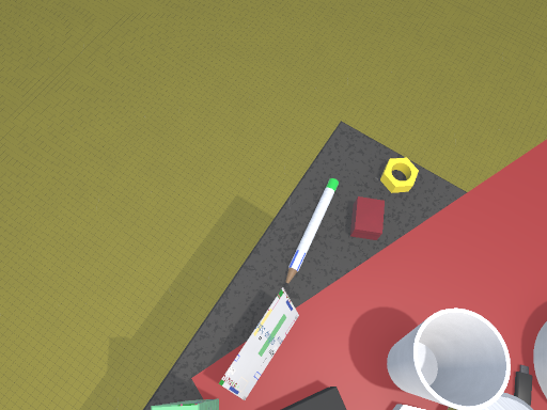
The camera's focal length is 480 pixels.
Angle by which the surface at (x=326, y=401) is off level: 0 degrees
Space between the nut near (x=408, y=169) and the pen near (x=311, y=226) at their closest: 5cm
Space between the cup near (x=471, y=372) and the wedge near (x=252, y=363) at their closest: 9cm
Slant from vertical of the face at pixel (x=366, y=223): 90 degrees
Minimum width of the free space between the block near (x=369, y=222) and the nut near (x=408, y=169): 2cm
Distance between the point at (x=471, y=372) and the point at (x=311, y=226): 19cm
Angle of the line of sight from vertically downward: 21 degrees
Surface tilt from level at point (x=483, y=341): 84 degrees
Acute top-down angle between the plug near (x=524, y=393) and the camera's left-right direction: 76 degrees
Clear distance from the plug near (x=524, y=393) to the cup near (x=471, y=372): 7cm
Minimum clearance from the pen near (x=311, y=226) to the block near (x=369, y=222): 2cm
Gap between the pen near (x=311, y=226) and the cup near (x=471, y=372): 11cm
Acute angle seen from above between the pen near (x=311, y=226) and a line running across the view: 65 degrees
